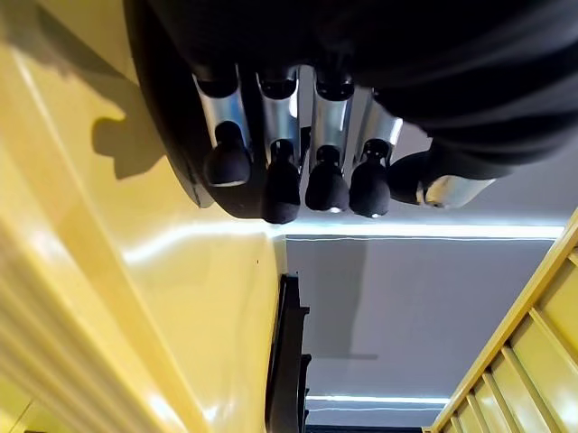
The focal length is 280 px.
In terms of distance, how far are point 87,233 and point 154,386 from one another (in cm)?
8.0

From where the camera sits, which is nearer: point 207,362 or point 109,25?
point 109,25

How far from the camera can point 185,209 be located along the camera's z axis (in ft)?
0.480

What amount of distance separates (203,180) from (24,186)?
0.277ft

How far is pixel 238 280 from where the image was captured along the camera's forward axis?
0.796 ft

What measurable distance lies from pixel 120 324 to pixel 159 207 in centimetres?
4.9

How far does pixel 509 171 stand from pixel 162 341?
146mm

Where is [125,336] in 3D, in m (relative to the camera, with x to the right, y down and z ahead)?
(-0.066, 0.039, 0.108)

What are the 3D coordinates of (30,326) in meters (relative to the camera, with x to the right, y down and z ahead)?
(-0.083, 0.029, 0.087)

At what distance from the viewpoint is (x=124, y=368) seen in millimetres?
108

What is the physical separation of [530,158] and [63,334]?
14.2 centimetres

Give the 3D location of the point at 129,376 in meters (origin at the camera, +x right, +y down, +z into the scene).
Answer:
(-0.066, 0.057, 0.111)

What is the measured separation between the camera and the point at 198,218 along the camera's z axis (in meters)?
0.162

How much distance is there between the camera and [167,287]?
0.429ft

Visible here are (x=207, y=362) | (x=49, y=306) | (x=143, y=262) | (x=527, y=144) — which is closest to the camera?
(x=527, y=144)

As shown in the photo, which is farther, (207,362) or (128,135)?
(207,362)

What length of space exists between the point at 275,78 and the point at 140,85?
57mm

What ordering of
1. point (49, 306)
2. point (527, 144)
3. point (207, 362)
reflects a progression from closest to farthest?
point (527, 144), point (49, 306), point (207, 362)

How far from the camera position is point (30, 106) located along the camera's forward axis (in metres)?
0.070

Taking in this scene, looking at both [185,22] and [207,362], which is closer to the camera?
[185,22]

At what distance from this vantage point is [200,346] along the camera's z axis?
0.548 ft

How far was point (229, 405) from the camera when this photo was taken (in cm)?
22.0

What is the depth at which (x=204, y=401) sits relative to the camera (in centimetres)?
17.6
